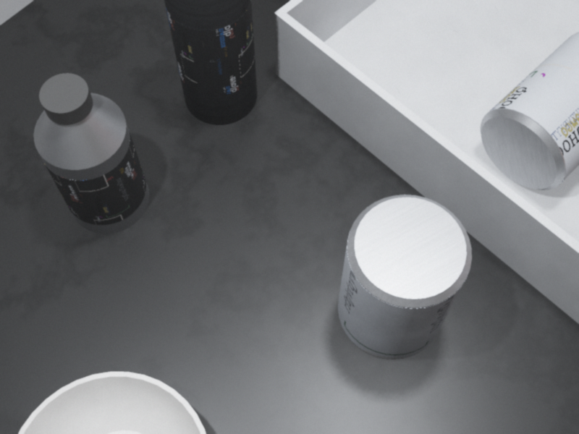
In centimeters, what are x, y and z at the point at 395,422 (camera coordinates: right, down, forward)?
(7.1, 13.8, 52.3)

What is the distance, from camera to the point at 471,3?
26.97 inches

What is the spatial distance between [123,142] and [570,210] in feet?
1.099

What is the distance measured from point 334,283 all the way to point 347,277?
91 mm

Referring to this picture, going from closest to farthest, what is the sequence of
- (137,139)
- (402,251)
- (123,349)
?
(402,251) < (123,349) < (137,139)

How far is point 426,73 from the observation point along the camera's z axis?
2.135 ft

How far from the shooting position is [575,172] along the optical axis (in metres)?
0.607

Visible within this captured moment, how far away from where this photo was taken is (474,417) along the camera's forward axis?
52.5 cm

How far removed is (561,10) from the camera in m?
0.681

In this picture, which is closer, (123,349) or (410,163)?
(123,349)

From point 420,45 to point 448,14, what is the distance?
0.143 ft

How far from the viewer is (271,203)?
1.964 feet

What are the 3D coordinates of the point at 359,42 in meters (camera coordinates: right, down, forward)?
(0.060, -0.149, 0.666)

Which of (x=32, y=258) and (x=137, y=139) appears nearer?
(x=32, y=258)

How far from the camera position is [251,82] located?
0.609 metres

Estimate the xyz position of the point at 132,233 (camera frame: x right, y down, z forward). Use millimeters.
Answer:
(-118, 12, 587)

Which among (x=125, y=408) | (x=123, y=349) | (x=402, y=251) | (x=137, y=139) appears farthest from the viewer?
(x=137, y=139)

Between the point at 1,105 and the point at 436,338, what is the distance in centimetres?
39.4

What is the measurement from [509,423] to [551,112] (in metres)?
0.215

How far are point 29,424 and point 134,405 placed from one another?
2.61 inches

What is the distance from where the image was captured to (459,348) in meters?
0.546

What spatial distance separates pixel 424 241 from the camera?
0.462m

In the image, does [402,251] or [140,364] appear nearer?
[402,251]
